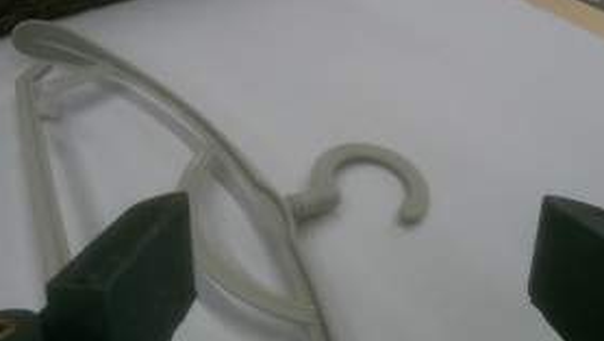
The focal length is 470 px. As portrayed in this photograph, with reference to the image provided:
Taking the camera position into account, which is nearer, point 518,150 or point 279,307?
point 279,307

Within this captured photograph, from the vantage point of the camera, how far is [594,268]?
0.078m

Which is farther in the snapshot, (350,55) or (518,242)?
(350,55)

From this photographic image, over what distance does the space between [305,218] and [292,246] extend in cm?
2.0

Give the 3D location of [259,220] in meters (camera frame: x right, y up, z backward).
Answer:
(-0.022, -0.026, -0.249)

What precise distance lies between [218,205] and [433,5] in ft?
0.922

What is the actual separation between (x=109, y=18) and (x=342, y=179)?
9.31 inches

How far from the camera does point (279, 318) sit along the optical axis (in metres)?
0.203

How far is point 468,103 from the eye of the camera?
0.325m

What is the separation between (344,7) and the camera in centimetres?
40.6

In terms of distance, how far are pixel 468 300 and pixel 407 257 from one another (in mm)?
36

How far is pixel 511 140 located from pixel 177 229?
0.267m

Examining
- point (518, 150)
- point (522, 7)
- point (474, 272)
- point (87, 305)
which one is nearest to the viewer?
point (87, 305)

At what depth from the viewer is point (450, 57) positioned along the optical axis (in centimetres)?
36.3

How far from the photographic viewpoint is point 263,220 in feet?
0.818

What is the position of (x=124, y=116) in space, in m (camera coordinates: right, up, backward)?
(-0.110, 0.034, -0.299)

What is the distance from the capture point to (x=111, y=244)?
0.253ft

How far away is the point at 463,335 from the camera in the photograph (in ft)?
0.686

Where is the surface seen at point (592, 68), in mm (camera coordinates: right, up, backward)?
(228, 80, -363)

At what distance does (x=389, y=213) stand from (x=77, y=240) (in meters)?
0.161

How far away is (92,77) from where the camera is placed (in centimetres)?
31.2

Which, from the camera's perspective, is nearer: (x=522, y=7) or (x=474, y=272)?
(x=474, y=272)

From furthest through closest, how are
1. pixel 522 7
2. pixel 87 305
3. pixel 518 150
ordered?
pixel 522 7
pixel 518 150
pixel 87 305
